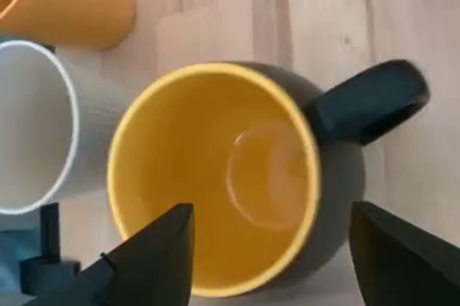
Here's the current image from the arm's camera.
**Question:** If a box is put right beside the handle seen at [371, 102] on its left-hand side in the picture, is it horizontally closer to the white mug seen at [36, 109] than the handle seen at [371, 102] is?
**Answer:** yes

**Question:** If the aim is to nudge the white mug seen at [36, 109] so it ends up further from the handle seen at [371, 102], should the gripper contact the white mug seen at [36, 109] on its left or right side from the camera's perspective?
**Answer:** right

